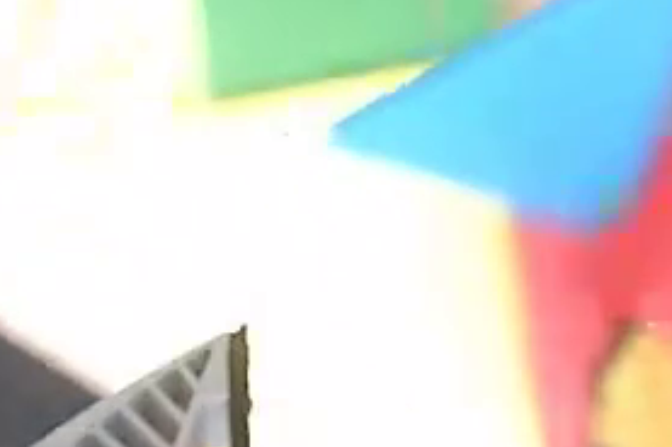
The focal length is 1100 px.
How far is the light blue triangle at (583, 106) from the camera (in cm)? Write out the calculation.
Physical span ≈ 2.5 cm
Edge pixels: (530, 13), (635, 196)
Span in the image = √((635 - 530)² + (196 - 13)²) = 211 px
Depth = focal length · physical span / span in the image = 1100 · 2.5 / 211 = 13.0 cm
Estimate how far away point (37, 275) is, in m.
0.137
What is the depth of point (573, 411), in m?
0.139
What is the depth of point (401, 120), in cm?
12.7
